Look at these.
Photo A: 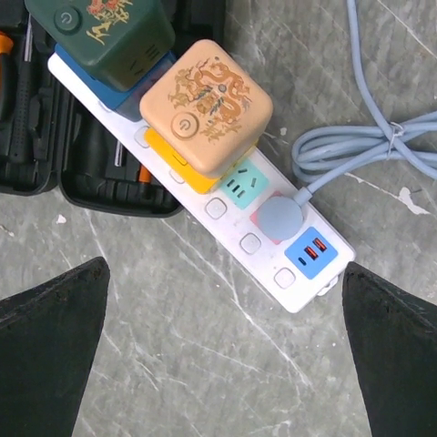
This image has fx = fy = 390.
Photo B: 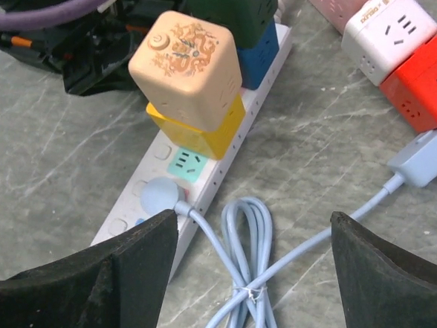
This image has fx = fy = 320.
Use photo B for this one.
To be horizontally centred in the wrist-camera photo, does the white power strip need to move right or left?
right

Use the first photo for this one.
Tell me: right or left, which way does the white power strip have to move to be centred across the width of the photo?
left

